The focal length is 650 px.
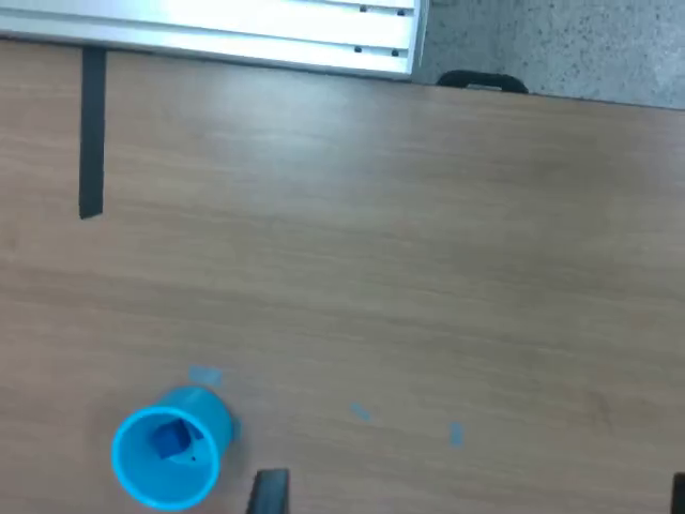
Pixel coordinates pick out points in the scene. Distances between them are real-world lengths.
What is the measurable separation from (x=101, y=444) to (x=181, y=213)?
25.8 centimetres

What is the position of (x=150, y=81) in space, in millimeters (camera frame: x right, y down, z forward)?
(-173, -161, 598)

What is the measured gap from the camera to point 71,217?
63.2cm

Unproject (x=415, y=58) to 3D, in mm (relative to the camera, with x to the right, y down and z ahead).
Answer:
(60, -162, 531)

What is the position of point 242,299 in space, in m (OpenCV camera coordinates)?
(-0.095, 0.039, 0.629)

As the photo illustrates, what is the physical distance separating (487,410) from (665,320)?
0.582ft

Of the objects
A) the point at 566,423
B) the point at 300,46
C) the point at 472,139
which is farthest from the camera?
the point at 566,423

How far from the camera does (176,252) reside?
62.7cm

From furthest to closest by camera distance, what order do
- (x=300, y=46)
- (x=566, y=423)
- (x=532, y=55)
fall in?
1. (x=532, y=55)
2. (x=566, y=423)
3. (x=300, y=46)

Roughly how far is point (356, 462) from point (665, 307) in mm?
320

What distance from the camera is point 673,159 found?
0.561 m

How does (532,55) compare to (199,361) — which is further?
(532,55)

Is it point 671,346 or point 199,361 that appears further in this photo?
point 199,361

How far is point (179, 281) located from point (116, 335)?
0.287 ft

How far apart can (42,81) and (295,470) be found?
44.2cm

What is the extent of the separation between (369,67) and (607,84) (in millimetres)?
866

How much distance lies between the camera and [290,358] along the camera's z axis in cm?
63.5

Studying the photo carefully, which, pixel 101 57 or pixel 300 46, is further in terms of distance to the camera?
pixel 101 57

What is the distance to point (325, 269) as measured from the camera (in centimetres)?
61.4

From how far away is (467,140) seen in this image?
57.7 cm

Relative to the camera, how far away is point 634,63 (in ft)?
3.988

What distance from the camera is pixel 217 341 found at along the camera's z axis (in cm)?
64.0

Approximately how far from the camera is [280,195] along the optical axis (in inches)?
23.82
